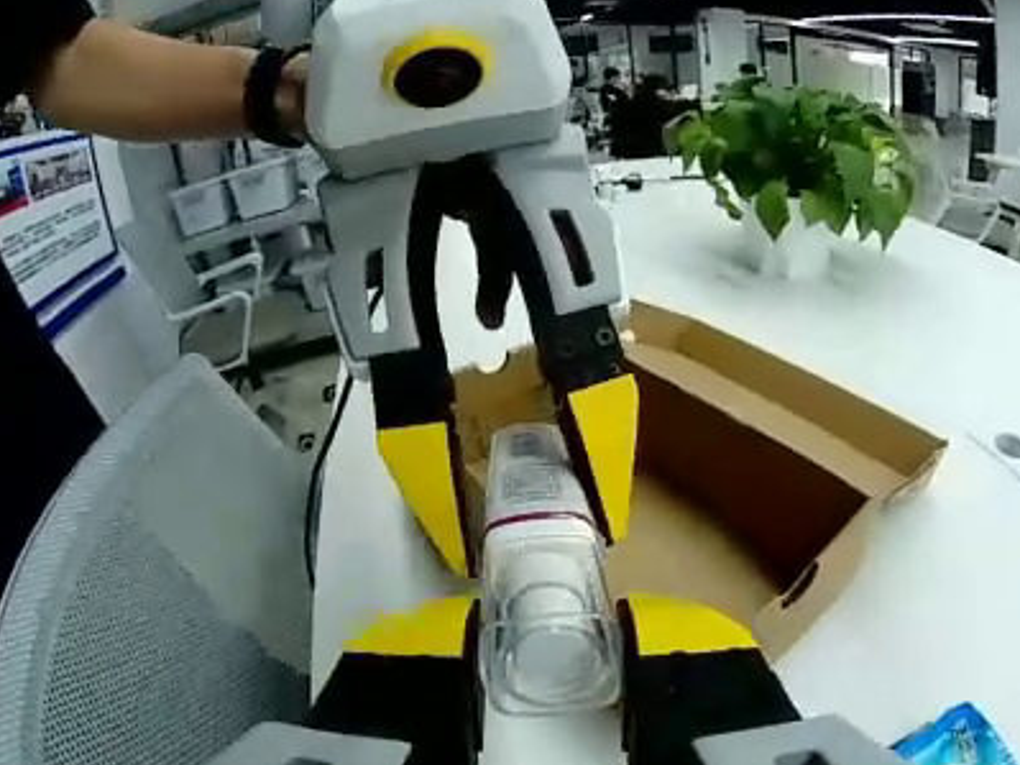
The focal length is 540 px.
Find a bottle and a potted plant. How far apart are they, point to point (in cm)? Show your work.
Bottle: pixel (550, 640), depth ≈ 8.7 cm
Potted plant: pixel (793, 162), depth ≈ 60.7 cm
Gap in the image plane ≈ 43.8 cm
Depth gap = 60.7 − 8.7 = 52.0 cm
Distance = √(gap in the image plane² + depth gap²) = √(43.8² + 52.0²) = 68.0 cm
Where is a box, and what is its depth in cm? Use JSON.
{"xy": [765, 477], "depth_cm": 31.4}
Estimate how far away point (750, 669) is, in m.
0.072
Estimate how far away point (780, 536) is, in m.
0.313
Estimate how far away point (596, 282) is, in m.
0.157
